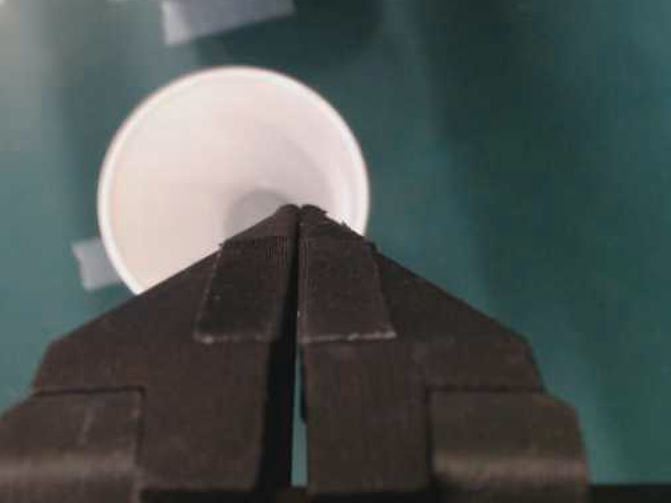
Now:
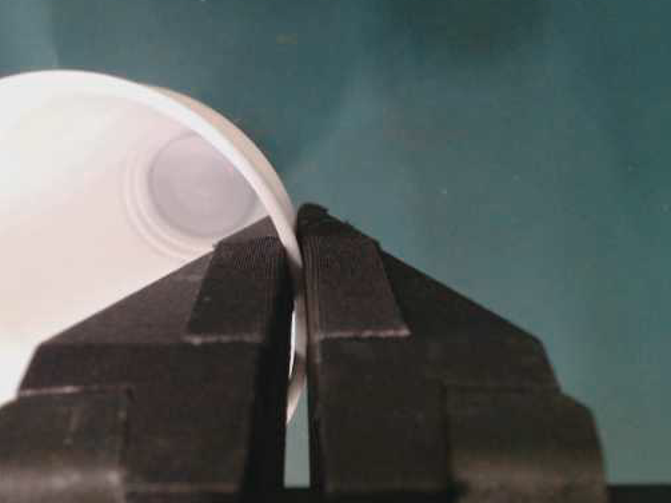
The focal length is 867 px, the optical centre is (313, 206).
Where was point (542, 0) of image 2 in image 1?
[488, 99]
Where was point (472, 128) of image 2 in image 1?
[452, 185]
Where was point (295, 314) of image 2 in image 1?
moved
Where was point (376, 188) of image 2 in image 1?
[388, 231]
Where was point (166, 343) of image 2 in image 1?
on the gripper
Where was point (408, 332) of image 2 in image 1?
on the gripper
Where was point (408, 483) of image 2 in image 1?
on the gripper
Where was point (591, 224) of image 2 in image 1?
[549, 251]
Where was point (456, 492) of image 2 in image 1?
on the gripper
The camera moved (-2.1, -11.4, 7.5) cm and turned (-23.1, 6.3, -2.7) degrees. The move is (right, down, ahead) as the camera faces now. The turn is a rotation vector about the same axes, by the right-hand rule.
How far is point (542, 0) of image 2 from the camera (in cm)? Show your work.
Match in image 1: (488, 99)
Lens distortion: small
Corrected for the turn = (488, 99) rotated by (23.1, -6.3, 2.7) degrees = (422, -284)
Disparity in y = -284 - 0 = -284 px
Pixels from centre = -284 - 206 = -490 px
Depth = (focal length * move down - pixels from centre * move ahead) / disparity = (867 * (-11.4) - (-490) * 7.5) / (-284) = (-9883.8 - (-3675)) / (-284) = -6208.8 / (-284) = 21.9 cm
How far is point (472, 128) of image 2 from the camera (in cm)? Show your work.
Match in image 1: (452, 185)
Lens distortion: small
Corrected for the turn = (452, 185) rotated by (23.1, -6.3, 2.7) degrees = (373, -181)
Disparity in y = -181 - 128 = -309 px
Pixels from centre = -181 - 206 = -387 px
Depth = (focal length * move down - pixels from centre * move ahead) / disparity = (867 * (-11.4) - (-387) * 7.5) / (-309) = (-9883.8 - (-2902.5)) / (-309) = -6981.3 / (-309) = 22.6 cm
